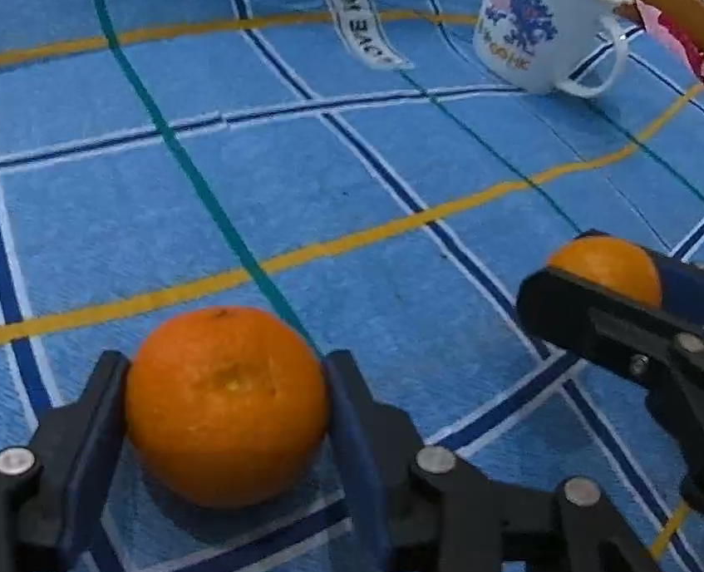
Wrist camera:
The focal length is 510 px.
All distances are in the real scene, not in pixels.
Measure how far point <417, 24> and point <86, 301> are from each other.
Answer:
294 millimeters
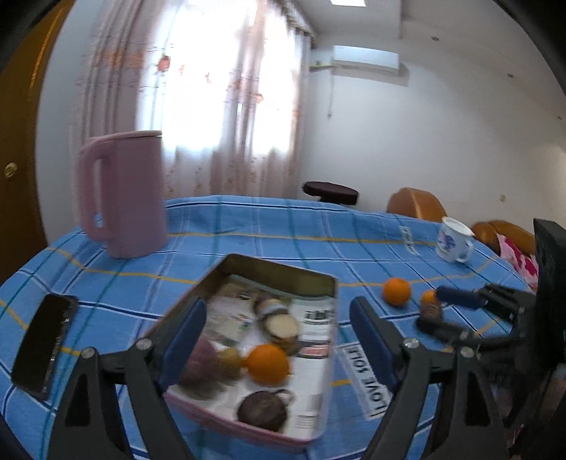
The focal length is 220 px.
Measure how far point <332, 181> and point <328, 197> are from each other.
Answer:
553 millimeters
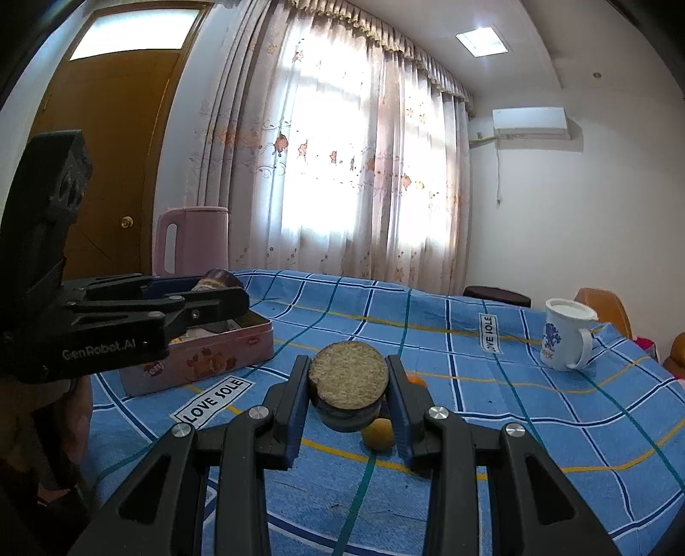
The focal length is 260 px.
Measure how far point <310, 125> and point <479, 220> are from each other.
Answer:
1917 millimeters
